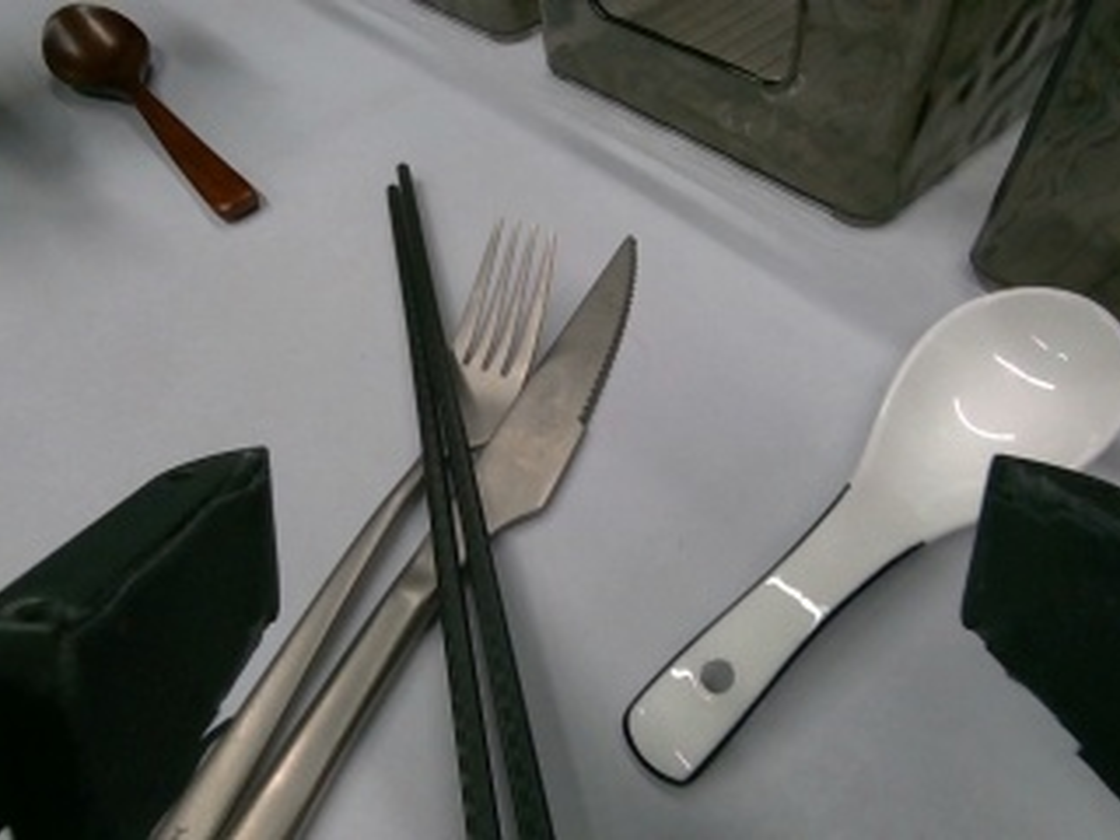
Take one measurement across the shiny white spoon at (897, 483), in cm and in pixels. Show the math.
Real span ≈ 12.0 cm
Opposite edges: (662, 672), (1108, 316)
Apparent span = √((1108 - 662)² + (672 - 316)²) = 571 px
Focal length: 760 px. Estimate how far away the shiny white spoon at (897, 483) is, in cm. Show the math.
Distance from the camera = focal length · real span / apparent span = 760 · 12.0 / 571 = 16.0 cm
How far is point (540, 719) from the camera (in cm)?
14.8
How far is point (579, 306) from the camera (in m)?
0.214
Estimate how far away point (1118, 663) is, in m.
0.071
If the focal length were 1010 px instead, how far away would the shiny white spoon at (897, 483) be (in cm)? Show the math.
Distance from the camera = focal length · real span / apparent span = 1010 · 12.0 / 571 = 21.2 cm
